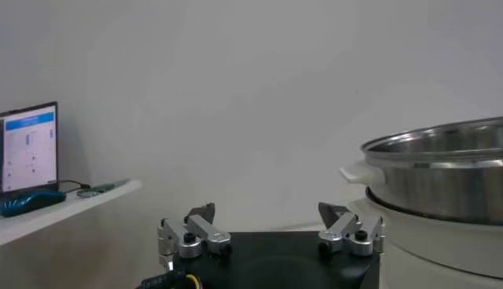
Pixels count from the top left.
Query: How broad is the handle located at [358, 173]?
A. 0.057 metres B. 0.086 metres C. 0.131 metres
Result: A. 0.057 metres
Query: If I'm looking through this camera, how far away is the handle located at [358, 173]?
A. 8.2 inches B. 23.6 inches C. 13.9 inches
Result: C. 13.9 inches
